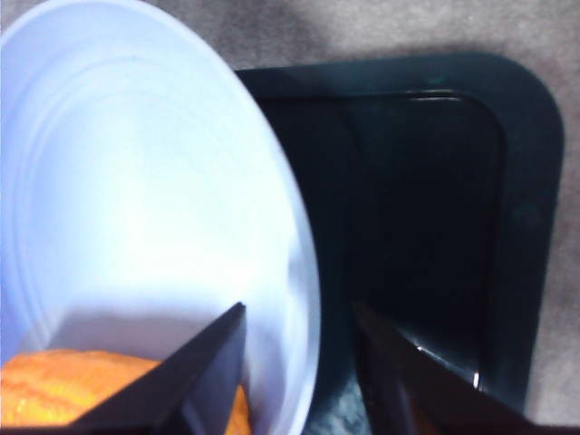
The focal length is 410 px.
vertical error from the tool axis to the light blue plate at <137, 181>, wrist view (inches; use signs: + is up):
+1
distance from fingertips to the flat black tray at <426, 181> (inches):
2
the light blue plate at <137, 181> L/R of the fingertips:
left
fingertips → the orange-yellow corn at <63, 385> (inches):
4
